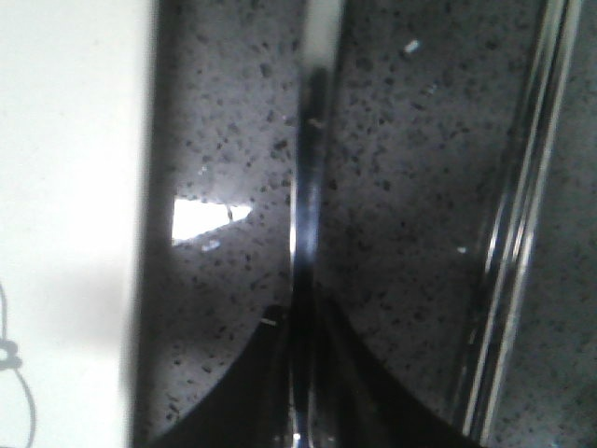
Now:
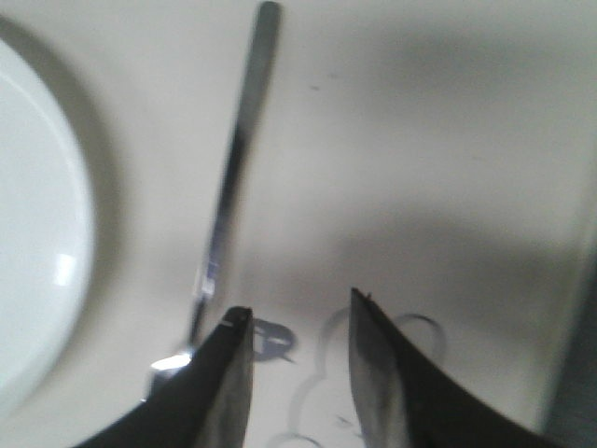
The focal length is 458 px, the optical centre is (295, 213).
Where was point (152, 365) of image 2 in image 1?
out of view
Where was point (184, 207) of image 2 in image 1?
out of view
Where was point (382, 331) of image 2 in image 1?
on the gripper
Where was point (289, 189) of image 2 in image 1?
out of view
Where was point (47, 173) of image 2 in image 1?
out of view
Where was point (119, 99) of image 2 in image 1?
out of view
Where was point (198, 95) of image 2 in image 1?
out of view
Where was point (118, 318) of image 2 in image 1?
out of view
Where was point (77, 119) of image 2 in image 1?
out of view
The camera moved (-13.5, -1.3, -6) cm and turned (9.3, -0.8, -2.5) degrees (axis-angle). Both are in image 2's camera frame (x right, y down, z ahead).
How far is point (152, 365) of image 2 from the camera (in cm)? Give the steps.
In image 1: out of view, so can't triangulate
Estimated depth: about 18.6 cm
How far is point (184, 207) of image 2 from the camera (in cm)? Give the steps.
In image 1: out of view, so can't triangulate
Estimated depth: about 18.3 cm
